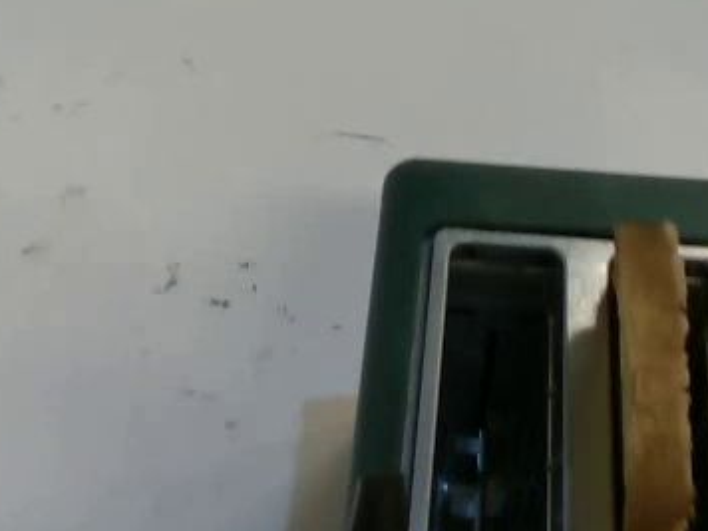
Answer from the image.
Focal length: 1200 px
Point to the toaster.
(575,197)

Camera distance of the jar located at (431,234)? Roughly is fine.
I don't see any jar in this image.

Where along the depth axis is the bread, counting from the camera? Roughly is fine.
27 cm

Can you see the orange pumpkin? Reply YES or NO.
NO

